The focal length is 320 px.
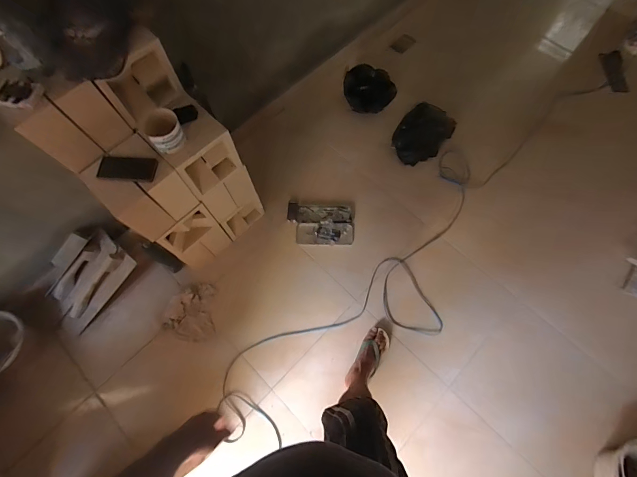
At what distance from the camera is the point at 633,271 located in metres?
1.400

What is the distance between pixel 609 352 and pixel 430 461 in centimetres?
90.4

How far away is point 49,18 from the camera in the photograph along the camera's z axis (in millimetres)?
753

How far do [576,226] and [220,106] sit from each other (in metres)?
1.783

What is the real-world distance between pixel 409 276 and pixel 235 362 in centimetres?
81.5

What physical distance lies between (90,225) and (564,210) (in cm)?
220.8

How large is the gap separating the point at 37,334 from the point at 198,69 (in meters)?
1.225

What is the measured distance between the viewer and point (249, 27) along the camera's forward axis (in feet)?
4.513

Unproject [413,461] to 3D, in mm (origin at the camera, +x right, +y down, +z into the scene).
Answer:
(355, 829, 1190)

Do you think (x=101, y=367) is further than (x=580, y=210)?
No

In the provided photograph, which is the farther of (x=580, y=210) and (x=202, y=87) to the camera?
(x=580, y=210)

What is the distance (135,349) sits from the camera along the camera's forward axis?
4.567 ft

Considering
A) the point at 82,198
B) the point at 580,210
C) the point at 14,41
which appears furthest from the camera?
the point at 580,210

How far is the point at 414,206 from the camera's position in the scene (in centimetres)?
155.6

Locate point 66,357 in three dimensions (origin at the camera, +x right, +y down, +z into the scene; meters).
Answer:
(-1.037, 0.491, 1.347)

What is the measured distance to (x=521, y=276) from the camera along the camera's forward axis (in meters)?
1.557

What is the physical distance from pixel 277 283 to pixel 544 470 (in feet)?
4.254

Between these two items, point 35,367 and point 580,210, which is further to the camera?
point 580,210

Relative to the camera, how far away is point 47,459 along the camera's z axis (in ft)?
4.084

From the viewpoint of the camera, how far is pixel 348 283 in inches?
56.10

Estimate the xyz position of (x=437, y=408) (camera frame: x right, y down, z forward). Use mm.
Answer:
(462, 663, 1249)

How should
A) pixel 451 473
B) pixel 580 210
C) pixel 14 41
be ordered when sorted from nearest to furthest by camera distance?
pixel 14 41 < pixel 451 473 < pixel 580 210

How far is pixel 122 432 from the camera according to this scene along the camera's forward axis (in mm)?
1348
